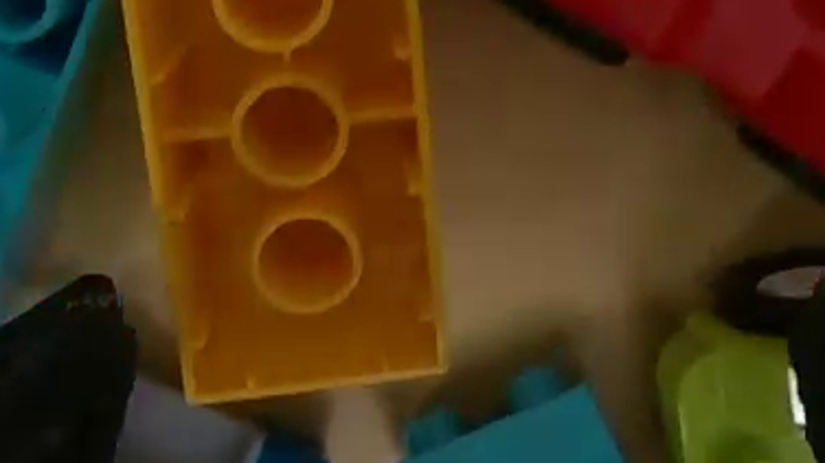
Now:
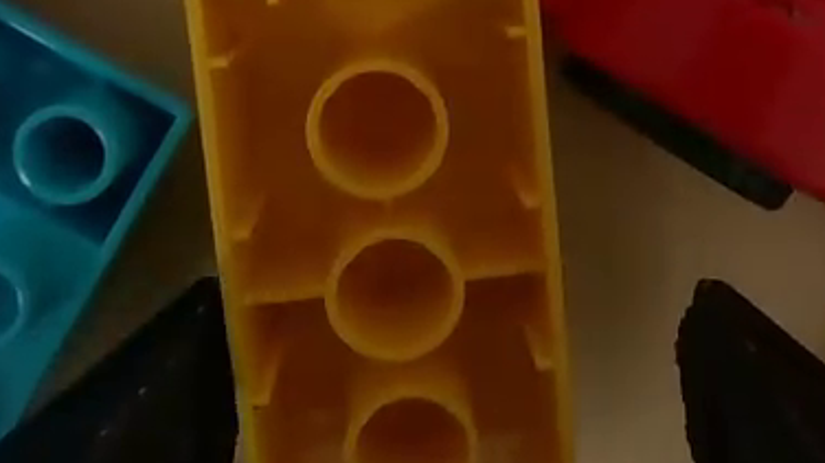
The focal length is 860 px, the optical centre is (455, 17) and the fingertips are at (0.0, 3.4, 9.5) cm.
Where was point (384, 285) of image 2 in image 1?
[286, 126]
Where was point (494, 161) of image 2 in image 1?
[375, 24]
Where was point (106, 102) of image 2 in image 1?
out of view
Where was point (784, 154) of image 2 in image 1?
[612, 19]
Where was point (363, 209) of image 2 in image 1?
[262, 61]
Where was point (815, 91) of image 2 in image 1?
out of view
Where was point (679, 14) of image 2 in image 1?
out of view
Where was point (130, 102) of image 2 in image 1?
out of view
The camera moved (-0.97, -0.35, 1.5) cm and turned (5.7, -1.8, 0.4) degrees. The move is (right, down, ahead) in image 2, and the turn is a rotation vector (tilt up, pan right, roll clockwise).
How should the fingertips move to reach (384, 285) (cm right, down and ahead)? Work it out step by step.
In image 1: (286, 126)
Lens distortion: small
Without the rotation = (286, 126) rotated by (-5.7, 1.8, -0.4) degrees = (312, 215)
Disparity in x = 312 − 384 = -72 px
Pixels from centre = 312 − 455 = -143 px
Depth = (focal length × move right − pixels from centre × move ahead) / disparity = (860 × (-0.97) − (-143) × 1.5) / (-72) = (-834.2 − (-214.5)) / (-72) = -619.7 / (-72) = 8.6 cm
Right of the camera = (x − centre x) × depth / focal length = (384 − 455) × 8.6 / 860 = -0.7 cm
Down from the camera = (y − centre y) × depth / focal length = (285 − 17) × 8.6 / 860 = 2.7 cm
From the fingertips = (right, down, depth) − fingertips = (-0.7, 2.7, 8.6) − (0.0, 3.4, 9.5) = (-0.7, -0.7, -0.9) cm
Between the fingers? maybe
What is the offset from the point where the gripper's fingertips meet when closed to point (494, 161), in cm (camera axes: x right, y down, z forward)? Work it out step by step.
In image 1: (375, 24)
Lens distortion: small
Without the rotation = (375, 24) rotated by (-5.7, 1.8, -0.4) degrees = (402, 110)
Disparity in x = 402 − 494 = -92 px
Pixels from centre = 402 − 455 = -53 px
Depth = (focal length × move right − pixels from centre × move ahead) / disparity = (860 × (-0.97) − (-53) × 1.5) / (-92) = (-834.2 − (-79.5)) / (-92) = -754.7 / (-92) = 8.2 cm
Right of the camera = (x − centre x) × depth / focal length = (494 − 455) × 8.2 / 860 = 0.4 cm
Down from the camera = (y − centre y) × depth / focal length = (161 − 17) × 8.2 / 860 = 1.4 cm
From the fingertips = (right, down, depth) − fingertips = (0.4, 1.4, 8.2) − (0.0, 3.4, 9.5) = (0.4, -2.0, -1.3) cm
Between the fingers? no
